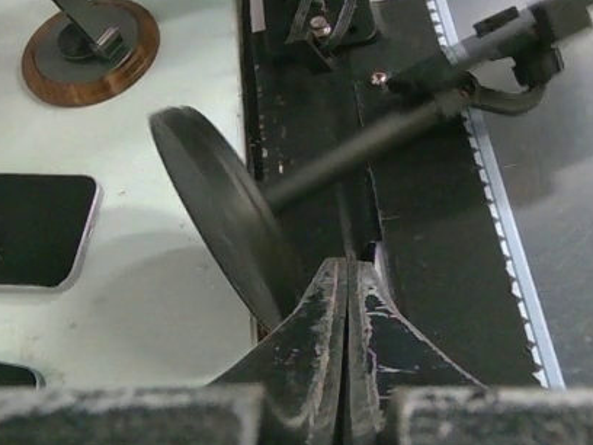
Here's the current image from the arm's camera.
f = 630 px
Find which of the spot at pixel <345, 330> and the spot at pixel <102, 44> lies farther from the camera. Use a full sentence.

Measured from the camera, the farther of the spot at pixel <345, 330> and the spot at pixel <102, 44> is the spot at pixel <102, 44>.

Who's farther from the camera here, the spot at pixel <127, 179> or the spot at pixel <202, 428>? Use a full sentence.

As for the spot at pixel <127, 179> and the spot at pixel <202, 428>, the farther away is the spot at pixel <127, 179>.

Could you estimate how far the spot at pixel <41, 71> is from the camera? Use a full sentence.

The distance from the camera to the spot at pixel <41, 71> is 42.0 centimetres.

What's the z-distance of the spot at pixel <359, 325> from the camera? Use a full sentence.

From where the picture was taken, the spot at pixel <359, 325> is about 10.2 centimetres away.

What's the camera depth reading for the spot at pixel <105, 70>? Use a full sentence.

The picture puts the spot at pixel <105, 70> at a depth of 40.9 centimetres.

